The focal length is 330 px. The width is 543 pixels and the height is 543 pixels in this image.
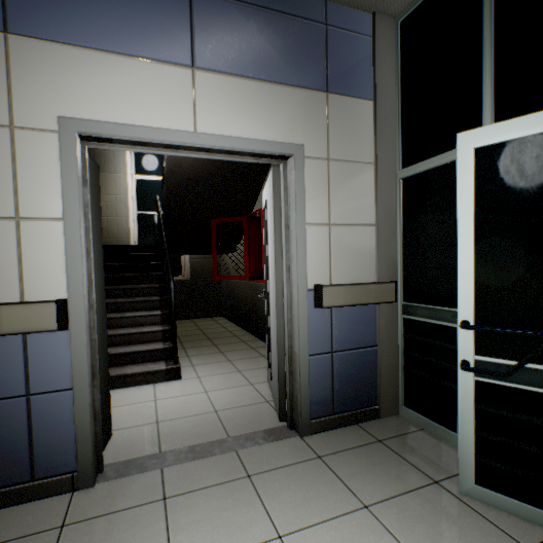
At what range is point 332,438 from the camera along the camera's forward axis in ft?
7.98

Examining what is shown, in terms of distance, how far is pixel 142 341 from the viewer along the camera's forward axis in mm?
4220

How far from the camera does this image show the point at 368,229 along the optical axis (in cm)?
269

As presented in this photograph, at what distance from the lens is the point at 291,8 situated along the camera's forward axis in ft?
7.97

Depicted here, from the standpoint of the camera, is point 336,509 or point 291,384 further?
point 291,384

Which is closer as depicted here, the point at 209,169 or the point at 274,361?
the point at 274,361

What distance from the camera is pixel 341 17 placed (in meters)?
2.58

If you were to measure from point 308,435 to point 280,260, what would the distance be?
4.46 ft

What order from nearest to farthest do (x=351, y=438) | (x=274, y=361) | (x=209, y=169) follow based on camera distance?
(x=351, y=438)
(x=274, y=361)
(x=209, y=169)

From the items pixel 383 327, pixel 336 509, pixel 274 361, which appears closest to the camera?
pixel 336 509

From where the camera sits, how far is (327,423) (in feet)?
8.36

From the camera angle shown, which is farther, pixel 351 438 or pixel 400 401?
pixel 400 401

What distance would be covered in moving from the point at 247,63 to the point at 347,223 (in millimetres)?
1346

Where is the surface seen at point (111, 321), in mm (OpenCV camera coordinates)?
(-2119, 670, 4359)

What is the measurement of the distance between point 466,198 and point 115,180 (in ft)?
25.2

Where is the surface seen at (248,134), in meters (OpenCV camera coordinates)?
(-0.16, -0.95, 2.32)

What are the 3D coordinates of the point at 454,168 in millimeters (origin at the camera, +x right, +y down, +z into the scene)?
(1259, -707, 2282)

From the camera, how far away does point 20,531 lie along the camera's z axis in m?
1.64

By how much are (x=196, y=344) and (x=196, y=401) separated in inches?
96.7

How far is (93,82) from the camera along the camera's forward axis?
1.97 meters

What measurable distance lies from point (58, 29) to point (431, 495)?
3.37m

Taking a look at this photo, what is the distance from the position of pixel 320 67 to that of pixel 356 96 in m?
0.36

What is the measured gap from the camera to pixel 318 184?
2.52m
